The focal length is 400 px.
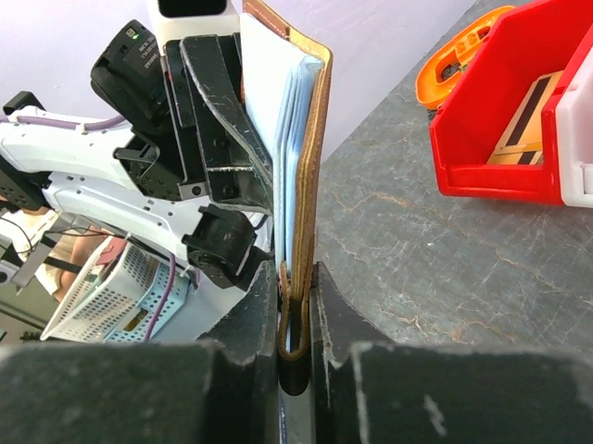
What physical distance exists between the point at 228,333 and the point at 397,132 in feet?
1.790

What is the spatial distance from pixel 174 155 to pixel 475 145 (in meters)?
0.279

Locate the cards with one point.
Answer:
(280, 111)

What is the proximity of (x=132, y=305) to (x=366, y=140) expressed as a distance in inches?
22.73

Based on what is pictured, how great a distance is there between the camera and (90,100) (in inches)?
27.55

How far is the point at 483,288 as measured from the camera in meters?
0.319

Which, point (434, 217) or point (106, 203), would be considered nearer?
point (434, 217)

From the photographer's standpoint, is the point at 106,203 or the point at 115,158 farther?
the point at 106,203

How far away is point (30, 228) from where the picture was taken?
0.775m

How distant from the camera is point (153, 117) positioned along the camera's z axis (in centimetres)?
31.4

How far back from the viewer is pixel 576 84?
0.839 feet

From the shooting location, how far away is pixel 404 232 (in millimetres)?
437

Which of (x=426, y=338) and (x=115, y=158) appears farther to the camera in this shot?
(x=115, y=158)

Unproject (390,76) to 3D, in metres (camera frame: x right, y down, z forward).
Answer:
(0.176, -0.272, 0.743)

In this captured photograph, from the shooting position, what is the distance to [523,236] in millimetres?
317

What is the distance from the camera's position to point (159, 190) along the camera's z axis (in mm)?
378

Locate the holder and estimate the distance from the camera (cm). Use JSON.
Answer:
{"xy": [309, 177], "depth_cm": 11.3}

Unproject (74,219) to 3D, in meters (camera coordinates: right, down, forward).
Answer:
(-0.444, -0.005, 0.802)

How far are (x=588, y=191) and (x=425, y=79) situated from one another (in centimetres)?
34.1

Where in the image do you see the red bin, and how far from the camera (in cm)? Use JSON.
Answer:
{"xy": [502, 177], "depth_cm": 31.4}
